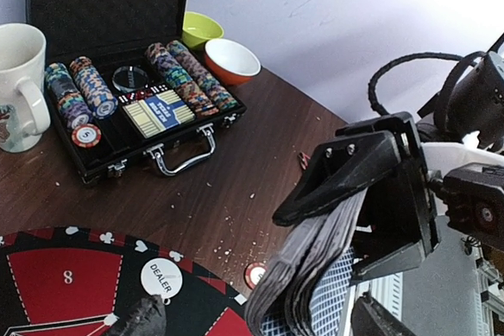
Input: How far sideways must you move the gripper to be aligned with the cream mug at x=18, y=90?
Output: left by 23.9 cm
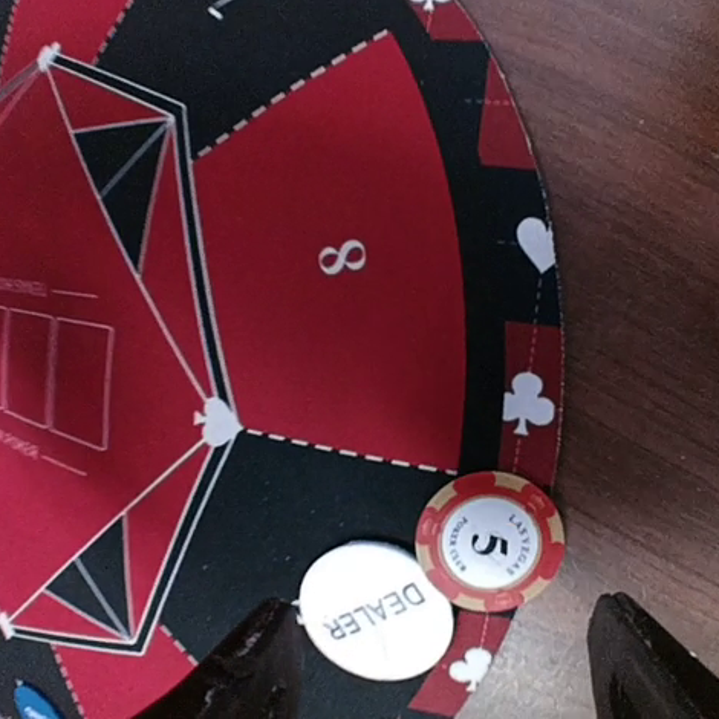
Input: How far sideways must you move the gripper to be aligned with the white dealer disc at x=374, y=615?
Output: left by 2.0 cm
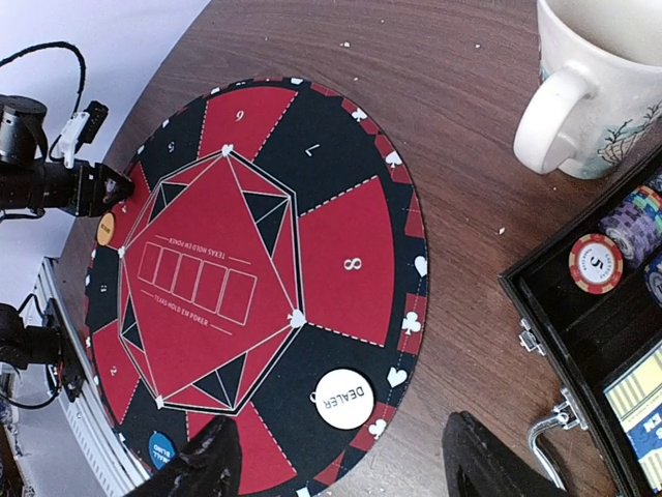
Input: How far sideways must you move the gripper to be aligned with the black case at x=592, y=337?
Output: right by 16.1 cm
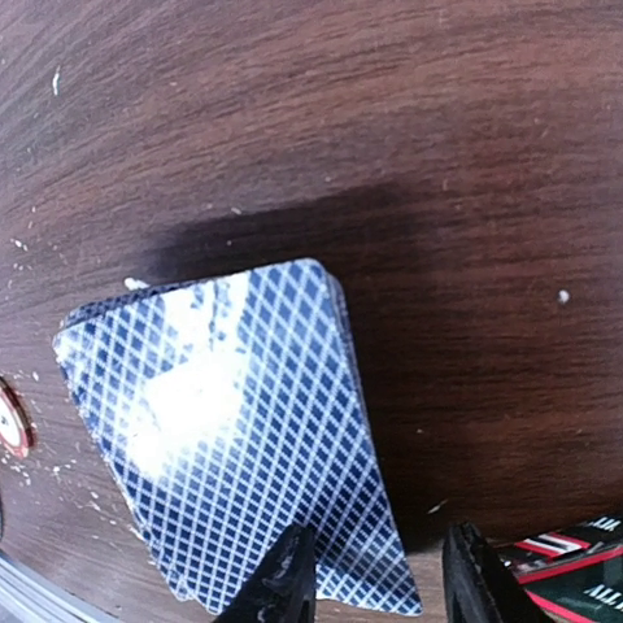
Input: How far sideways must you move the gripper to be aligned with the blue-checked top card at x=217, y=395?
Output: left by 3.1 cm
